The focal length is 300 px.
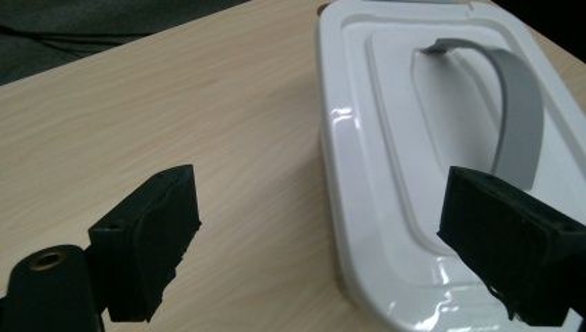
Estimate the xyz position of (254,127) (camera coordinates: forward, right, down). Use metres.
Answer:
(0.333, -0.042, -0.042)

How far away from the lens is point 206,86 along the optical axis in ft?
1.18

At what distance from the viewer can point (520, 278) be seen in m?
0.07

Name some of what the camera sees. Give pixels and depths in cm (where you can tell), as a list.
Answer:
- handle (518, 109)
- lid (386, 139): 18.3 cm

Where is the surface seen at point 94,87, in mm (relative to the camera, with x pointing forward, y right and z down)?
(350, -233, -92)

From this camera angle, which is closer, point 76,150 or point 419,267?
point 419,267

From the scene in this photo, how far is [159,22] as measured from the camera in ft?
4.30

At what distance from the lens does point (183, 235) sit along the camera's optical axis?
3.25 inches

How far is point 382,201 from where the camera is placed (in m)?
0.16

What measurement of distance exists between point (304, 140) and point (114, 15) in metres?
1.42

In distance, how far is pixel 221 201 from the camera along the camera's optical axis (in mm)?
292

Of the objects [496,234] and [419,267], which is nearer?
[496,234]

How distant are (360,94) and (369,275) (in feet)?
0.36

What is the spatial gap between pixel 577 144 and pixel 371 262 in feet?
0.53

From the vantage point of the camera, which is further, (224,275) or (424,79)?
(224,275)

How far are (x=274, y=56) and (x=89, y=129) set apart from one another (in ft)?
0.76

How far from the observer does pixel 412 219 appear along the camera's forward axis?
0.17 meters

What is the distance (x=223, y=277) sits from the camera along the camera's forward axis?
0.26 m
